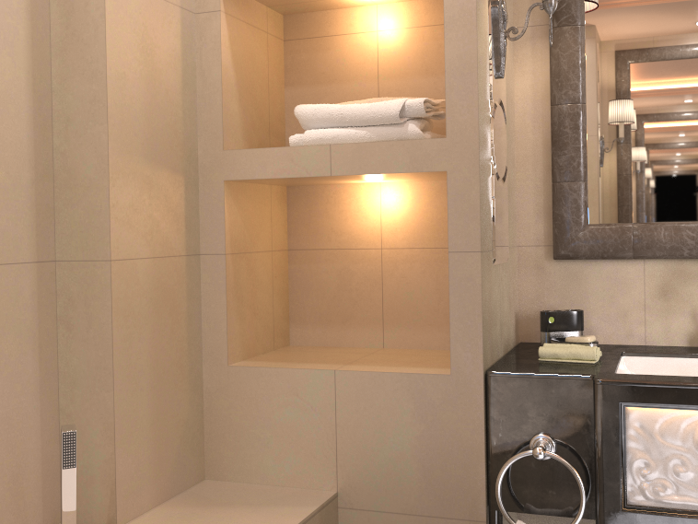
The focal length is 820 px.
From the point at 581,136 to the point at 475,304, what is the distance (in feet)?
2.19

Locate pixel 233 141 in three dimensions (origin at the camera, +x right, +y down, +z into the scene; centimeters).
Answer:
(-31, -32, 220)

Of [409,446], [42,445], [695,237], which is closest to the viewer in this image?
[42,445]

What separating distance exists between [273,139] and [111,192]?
684mm

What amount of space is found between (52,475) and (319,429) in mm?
628

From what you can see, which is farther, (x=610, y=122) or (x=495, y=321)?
(x=610, y=122)

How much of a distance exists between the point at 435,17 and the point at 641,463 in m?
1.32

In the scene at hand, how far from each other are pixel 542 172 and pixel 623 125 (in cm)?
26

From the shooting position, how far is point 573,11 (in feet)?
7.38

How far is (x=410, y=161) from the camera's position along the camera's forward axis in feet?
6.46

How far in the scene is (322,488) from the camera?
2.09 meters

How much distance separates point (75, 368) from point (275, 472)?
0.58 metres

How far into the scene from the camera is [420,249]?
2.36 meters

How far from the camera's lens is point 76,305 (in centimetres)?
189

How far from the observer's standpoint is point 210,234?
2.18 meters

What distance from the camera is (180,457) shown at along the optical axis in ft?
6.92

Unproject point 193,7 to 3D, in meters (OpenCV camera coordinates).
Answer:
(-0.41, -0.67, 2.16)

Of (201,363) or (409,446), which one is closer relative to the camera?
(409,446)

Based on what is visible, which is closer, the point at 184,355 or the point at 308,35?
the point at 184,355

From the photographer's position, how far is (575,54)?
7.40ft

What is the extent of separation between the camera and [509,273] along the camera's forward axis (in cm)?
226

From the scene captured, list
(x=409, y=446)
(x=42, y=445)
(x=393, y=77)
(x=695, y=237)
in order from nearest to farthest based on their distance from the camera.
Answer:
(x=42, y=445) < (x=409, y=446) < (x=695, y=237) < (x=393, y=77)

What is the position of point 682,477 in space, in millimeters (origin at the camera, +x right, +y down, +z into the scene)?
(724, 467, 1755)
